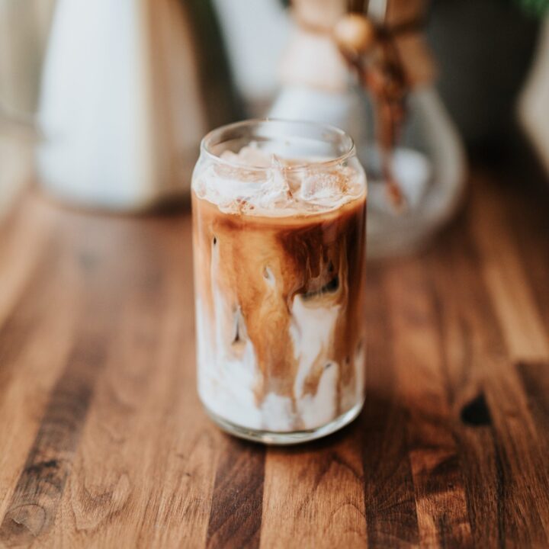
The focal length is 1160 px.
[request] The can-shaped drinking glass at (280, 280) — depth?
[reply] From where the picture was taken, the can-shaped drinking glass at (280, 280) is about 48.9cm away.
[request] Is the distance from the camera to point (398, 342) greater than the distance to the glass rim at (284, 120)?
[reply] Yes.
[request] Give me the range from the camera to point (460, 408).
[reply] Along the camera's viewing axis, point (460, 408) is 55.6cm out.
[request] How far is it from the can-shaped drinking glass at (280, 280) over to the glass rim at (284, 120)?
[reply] The can-shaped drinking glass at (280, 280) and the glass rim at (284, 120) sit about 8.0cm from each other.
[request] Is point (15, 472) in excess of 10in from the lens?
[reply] Yes.
